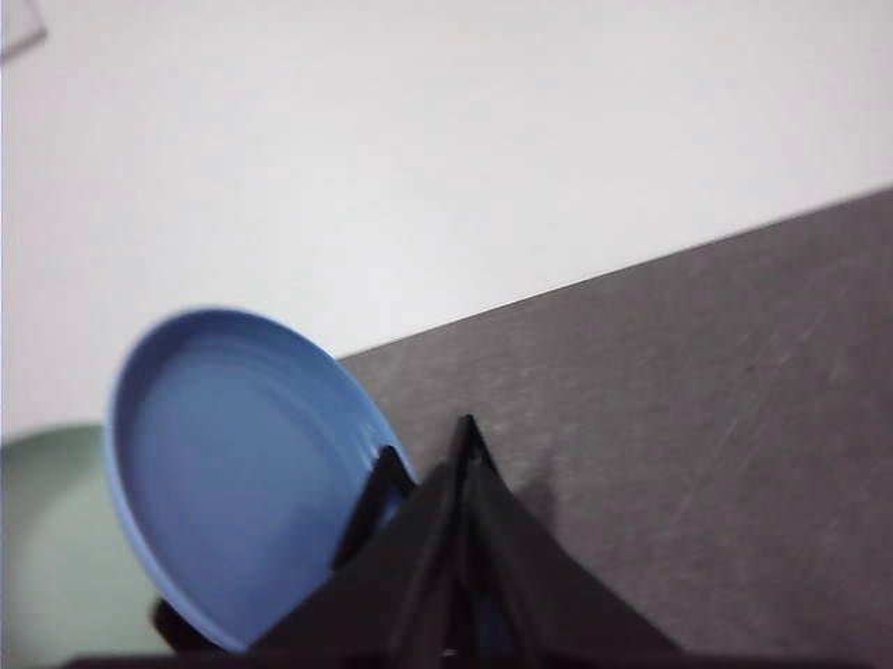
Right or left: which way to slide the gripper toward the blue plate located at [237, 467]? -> Left, I think.
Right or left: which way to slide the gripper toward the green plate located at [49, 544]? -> Left, I think.
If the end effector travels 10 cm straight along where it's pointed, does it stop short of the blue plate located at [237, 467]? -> Yes.
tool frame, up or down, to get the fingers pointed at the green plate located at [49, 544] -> You'd move down.
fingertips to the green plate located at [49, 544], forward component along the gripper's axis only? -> Looks like 19.8 cm.
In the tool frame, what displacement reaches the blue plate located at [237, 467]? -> Go 11.6 cm to the left, 11.4 cm down and 18.0 cm forward.
